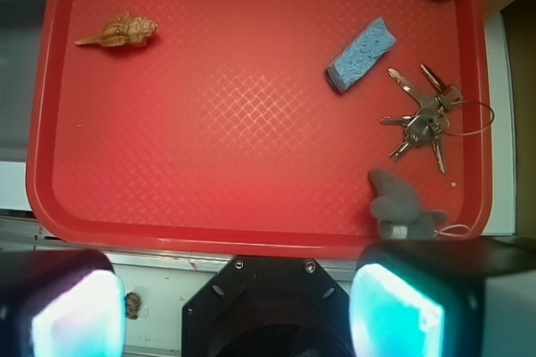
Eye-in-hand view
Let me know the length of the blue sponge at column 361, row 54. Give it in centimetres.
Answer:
Around 7.5cm.
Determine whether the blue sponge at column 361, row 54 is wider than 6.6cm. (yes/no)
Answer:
No.
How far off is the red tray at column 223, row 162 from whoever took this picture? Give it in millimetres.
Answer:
Around 299mm.
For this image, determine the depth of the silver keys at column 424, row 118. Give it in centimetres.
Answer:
Around 29.2cm.
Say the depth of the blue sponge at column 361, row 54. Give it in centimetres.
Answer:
Around 28.4cm.
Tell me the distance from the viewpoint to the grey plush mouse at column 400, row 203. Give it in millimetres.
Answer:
Around 251mm.
